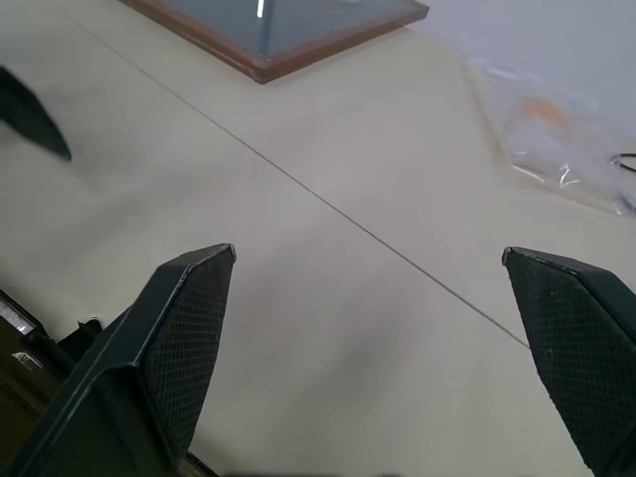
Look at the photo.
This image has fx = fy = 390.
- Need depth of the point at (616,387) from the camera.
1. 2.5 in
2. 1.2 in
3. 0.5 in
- 1
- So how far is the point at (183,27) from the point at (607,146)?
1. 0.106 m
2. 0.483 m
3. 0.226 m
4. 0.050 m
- 2
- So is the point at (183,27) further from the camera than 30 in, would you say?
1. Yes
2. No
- 2
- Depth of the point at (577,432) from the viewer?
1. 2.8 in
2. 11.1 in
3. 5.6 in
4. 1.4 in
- 1
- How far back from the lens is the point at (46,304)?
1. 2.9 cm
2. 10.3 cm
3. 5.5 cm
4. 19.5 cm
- 4
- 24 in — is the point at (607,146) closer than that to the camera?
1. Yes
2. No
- 1
